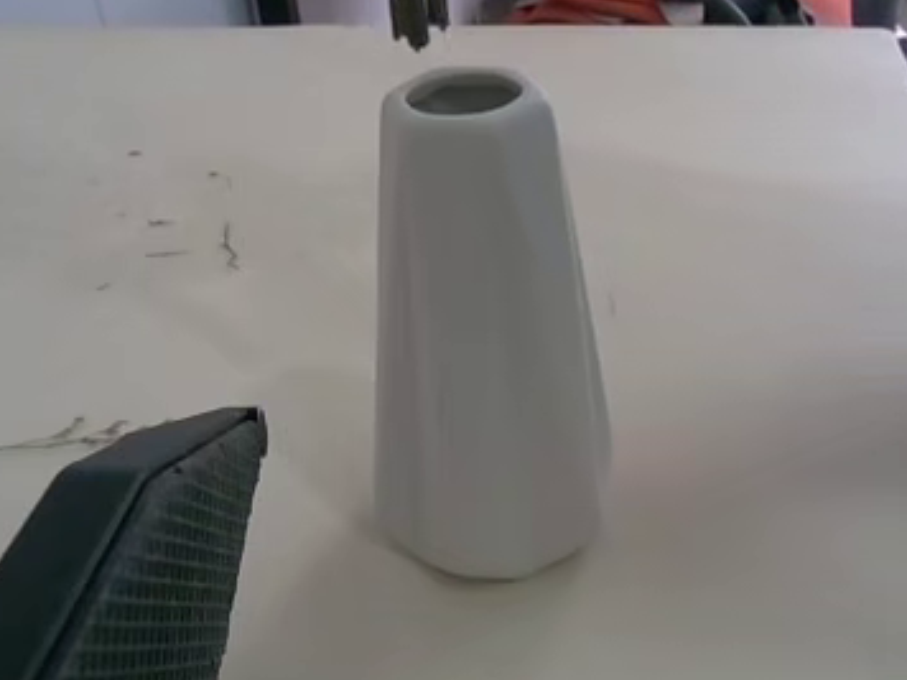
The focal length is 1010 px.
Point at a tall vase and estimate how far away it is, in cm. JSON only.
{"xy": [490, 418], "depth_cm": 26.9}
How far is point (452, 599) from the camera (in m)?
0.29
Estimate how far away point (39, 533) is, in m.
0.07
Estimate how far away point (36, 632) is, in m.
0.06
